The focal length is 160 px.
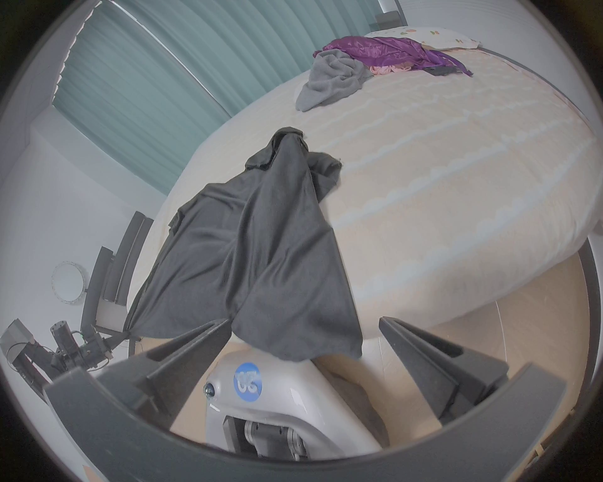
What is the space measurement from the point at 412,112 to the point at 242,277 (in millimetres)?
367

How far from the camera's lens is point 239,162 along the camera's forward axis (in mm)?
396

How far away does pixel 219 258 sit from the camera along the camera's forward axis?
0.236 m

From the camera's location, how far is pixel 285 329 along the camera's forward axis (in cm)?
14.7

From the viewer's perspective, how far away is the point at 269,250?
0.603 feet

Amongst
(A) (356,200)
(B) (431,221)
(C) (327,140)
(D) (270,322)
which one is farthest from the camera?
(C) (327,140)

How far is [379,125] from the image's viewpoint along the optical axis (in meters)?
0.214

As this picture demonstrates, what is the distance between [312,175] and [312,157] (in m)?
0.040

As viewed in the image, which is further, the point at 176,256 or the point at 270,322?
the point at 176,256

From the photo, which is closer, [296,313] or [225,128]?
[296,313]

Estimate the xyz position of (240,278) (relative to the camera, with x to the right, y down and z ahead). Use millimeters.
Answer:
(-77, 47, 197)

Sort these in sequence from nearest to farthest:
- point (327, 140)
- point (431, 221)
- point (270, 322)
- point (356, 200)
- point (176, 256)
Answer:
point (431, 221)
point (270, 322)
point (356, 200)
point (327, 140)
point (176, 256)

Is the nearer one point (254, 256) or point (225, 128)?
point (254, 256)

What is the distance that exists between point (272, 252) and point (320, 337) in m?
0.103

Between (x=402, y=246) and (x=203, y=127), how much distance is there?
201.1cm

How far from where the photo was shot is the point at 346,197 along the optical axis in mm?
186

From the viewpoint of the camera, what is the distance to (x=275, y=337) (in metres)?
0.148

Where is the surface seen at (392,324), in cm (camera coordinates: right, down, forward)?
(5.0, 4.5, 7.6)

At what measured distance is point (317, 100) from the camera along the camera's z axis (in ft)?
1.048

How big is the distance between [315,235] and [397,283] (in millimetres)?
92

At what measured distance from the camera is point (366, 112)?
24.2cm

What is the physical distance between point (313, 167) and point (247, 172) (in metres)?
0.188

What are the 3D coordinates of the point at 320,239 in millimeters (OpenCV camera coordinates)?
(20, -2, 174)
